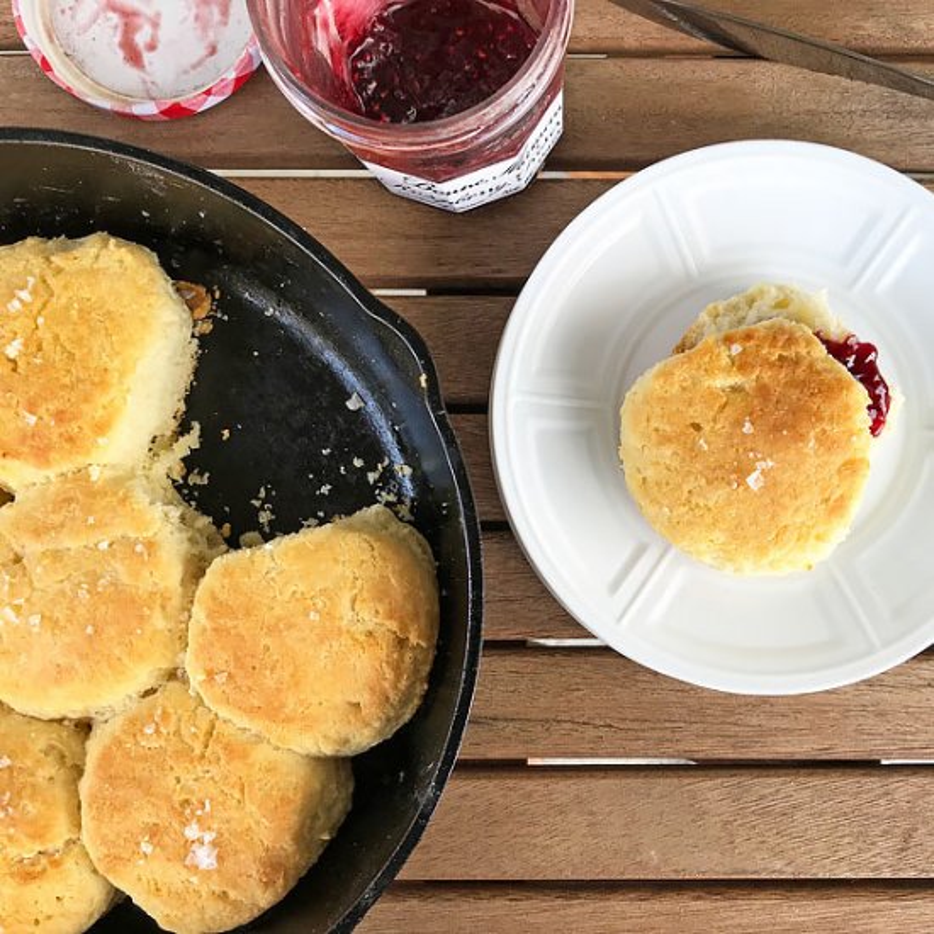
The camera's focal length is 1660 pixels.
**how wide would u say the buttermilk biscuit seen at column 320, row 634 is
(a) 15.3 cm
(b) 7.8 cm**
b

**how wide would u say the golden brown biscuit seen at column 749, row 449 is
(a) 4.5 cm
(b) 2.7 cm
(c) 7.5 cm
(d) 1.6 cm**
c

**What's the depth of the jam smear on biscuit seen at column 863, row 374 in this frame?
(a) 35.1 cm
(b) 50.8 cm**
b

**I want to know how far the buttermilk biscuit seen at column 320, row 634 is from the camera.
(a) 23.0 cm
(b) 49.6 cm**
b

